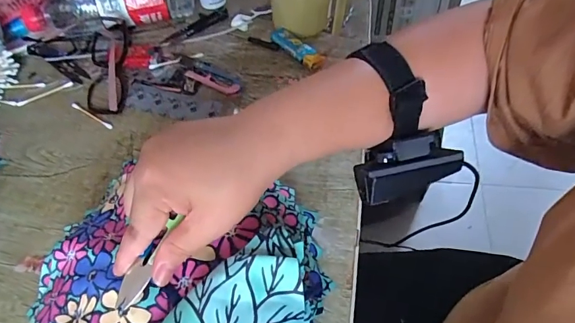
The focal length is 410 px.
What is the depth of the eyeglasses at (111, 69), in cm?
49.7
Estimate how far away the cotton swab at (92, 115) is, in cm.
47.1
